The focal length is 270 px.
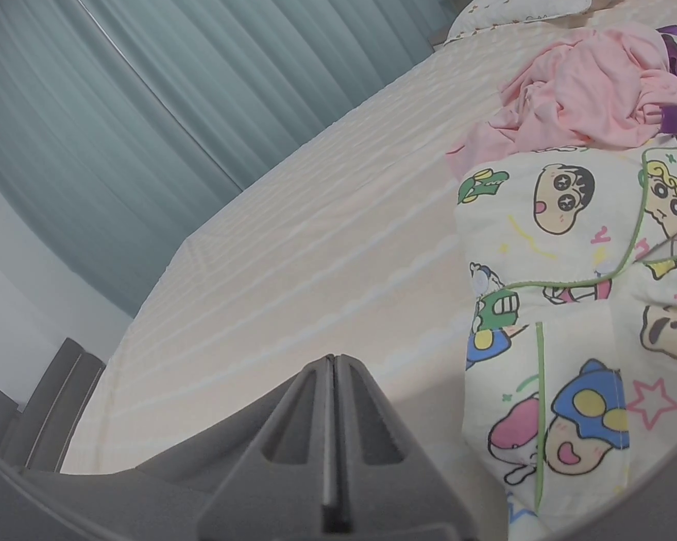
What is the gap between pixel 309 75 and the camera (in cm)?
110.2

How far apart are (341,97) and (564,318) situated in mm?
1416

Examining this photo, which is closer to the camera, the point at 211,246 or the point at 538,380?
the point at 538,380

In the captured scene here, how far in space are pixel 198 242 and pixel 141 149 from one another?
82.0 cm

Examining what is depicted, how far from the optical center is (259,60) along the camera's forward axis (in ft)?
3.334

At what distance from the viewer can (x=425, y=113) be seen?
1.552 feet

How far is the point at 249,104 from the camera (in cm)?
114.5

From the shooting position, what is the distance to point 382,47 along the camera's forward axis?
1.059 meters

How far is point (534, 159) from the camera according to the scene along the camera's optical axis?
0.507 ft

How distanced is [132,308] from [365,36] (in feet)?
8.689

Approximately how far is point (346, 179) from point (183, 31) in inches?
50.86

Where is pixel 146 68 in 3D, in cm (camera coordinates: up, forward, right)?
(99.5, 91.4, -99.7)

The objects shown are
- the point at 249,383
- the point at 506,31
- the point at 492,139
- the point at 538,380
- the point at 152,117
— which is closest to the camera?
the point at 538,380

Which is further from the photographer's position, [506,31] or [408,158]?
[506,31]

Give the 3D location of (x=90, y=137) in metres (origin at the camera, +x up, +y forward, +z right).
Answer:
(0.725, 1.070, -1.486)

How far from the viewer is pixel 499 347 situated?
131mm

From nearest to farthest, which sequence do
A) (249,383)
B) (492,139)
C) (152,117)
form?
1. (492,139)
2. (249,383)
3. (152,117)

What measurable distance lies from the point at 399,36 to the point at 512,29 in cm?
81.9

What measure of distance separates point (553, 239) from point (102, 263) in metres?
2.461

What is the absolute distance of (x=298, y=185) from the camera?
0.661m

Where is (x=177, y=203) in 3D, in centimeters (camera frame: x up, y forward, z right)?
(38.6, 144.4, -99.4)

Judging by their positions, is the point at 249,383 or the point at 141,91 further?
the point at 141,91

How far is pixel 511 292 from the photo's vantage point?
142 millimetres
